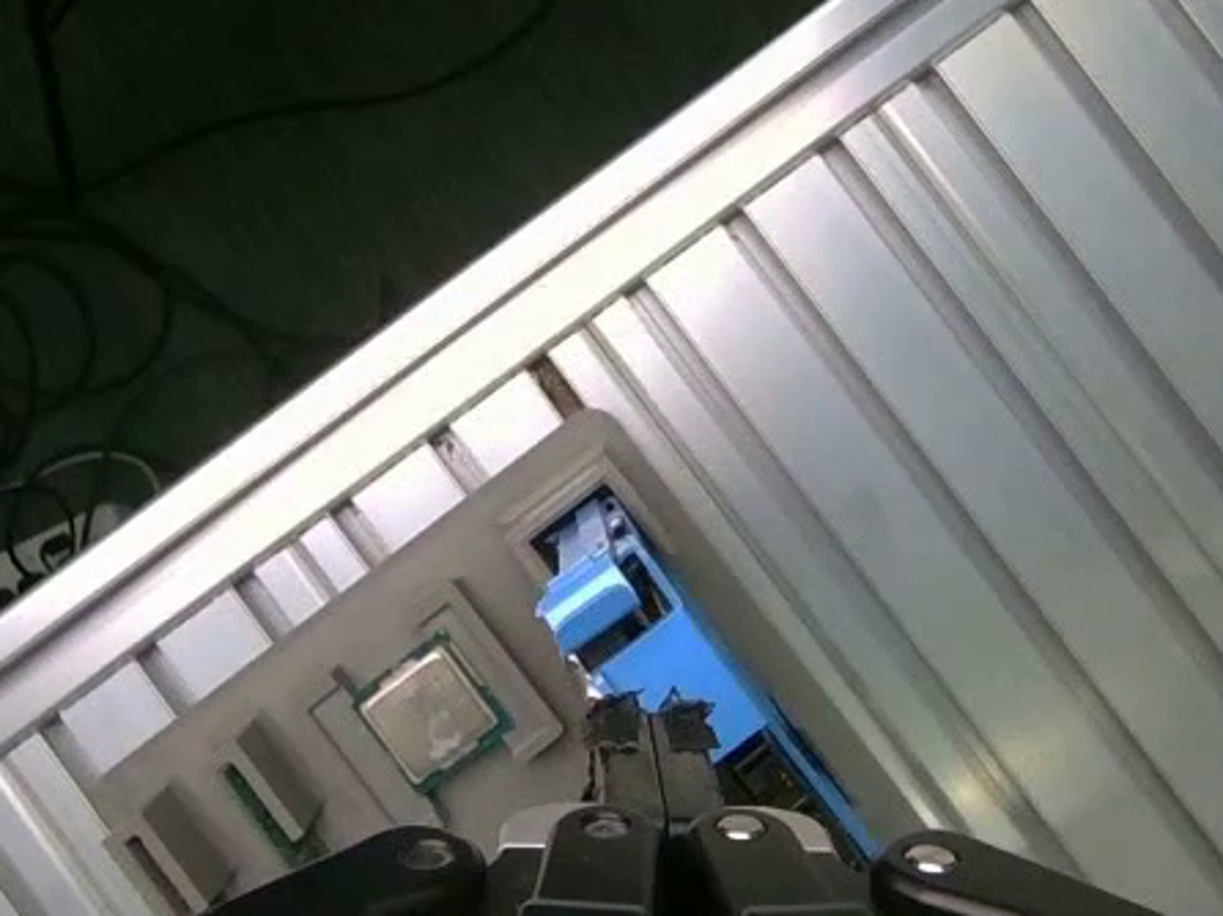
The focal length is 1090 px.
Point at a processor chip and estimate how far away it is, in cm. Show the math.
Pixel: (429, 711)
Opposite edges: (396, 667), (462, 758)
Span in pixels = √((462 - 396)² + (758 - 667)²) = 112 px
True span ≈ 3.4 cm
Distance from the camera = focal length × true span / span in pixels = 1090 × 3.4 / 112 = 33.1 cm
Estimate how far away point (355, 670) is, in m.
0.337
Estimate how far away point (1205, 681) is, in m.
0.347
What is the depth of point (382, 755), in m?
0.330
